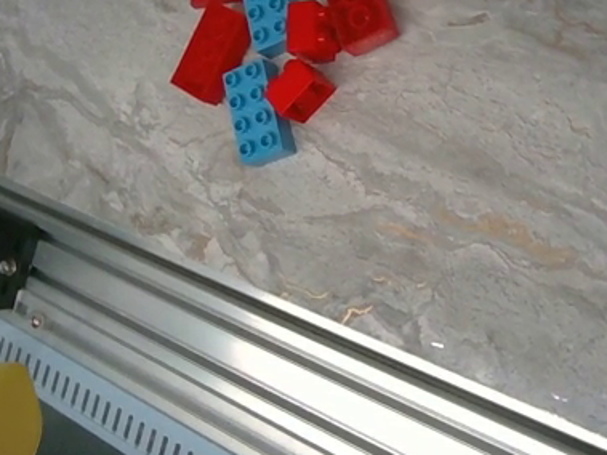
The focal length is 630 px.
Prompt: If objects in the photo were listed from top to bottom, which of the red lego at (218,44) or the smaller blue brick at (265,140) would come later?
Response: the smaller blue brick

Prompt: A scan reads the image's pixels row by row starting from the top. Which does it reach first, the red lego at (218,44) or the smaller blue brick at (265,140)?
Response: the red lego

